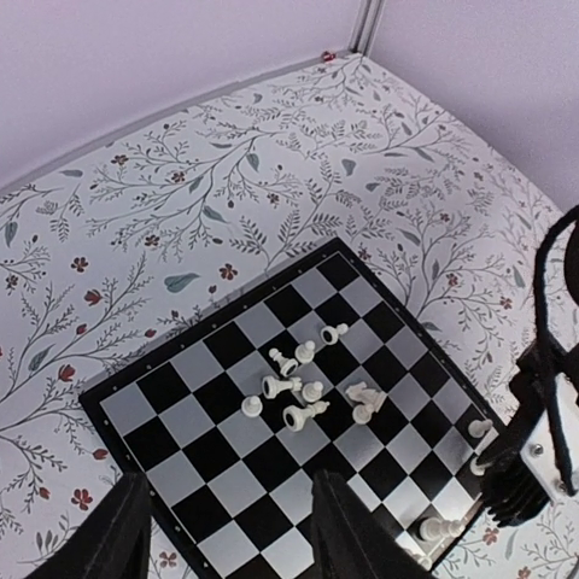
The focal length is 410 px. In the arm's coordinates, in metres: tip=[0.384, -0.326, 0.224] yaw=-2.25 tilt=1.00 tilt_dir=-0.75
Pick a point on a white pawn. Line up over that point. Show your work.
White pawn: at (294, 415)
Spot straight below the gripper: (206, 503)
Error right in the image: about 0.063 m
Error up in the image: about 0.062 m
Image right, in the arm's axes = (cos(yaw), sin(yaw)) = (cos(-2.25), sin(-2.25)) = (-0.628, -0.778)
Image up, in the arm's axes = (-sin(yaw), cos(yaw)) = (0.778, -0.628)
Move = error right * image right + error up * image up = 0.063 * (-0.628, -0.778) + 0.062 * (0.778, -0.628) = (0.009, -0.088) m
New position = tip + move = (0.384, -0.326) + (0.009, -0.088) = (0.393, -0.414) m
Distance to move = sqrt(0.009^2 + (-0.088)^2) = 0.088 m
Lined up before moving (within 0.02 m)? 0.088 >= 0.02, so no
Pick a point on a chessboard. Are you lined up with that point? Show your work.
Chessboard: at (229, 473)
Spot straight below the gripper: (206, 503)
Error right in the image: about 0.017 m
Error up in the image: about 0.023 m
Image right, in the arm's axes = (cos(yaw), sin(yaw)) = (cos(-2.25), sin(-2.25)) = (-0.628, -0.778)
Image up, in the arm's axes = (-sin(yaw), cos(yaw)) = (0.778, -0.628)
Move = error right * image right + error up * image up = 0.017 * (-0.628, -0.778) + 0.023 * (0.778, -0.628) = (0.007, -0.028) m
New position = tip + move = (0.384, -0.326) + (0.007, -0.028) = (0.391, -0.354) m
Distance to move = sqrt(0.007^2 + (-0.028)^2) = 0.029 m
Lined up (within 0.02 m)? 0.029 >= 0.02, so no
